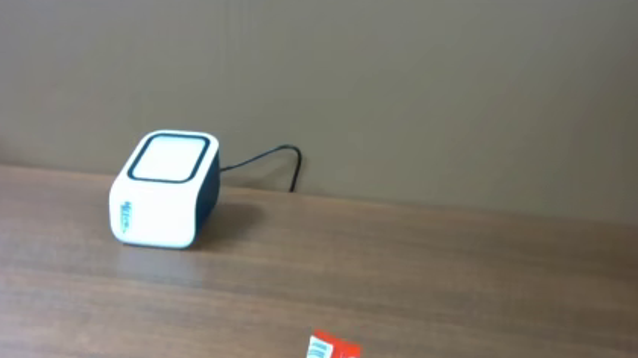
Range to the point at (625, 100) in mm?
551 mm
Find the depth of the point at (464, 173). Answer in mm.
613 mm
Let me know the depth of the point at (348, 141). Answer in mm.
622 mm
How far from the camera would you say the point at (257, 31) is in mm?
591 mm
Please estimate how far the point at (254, 119) lies from the point at (471, 8). Answer in mm.
286 mm
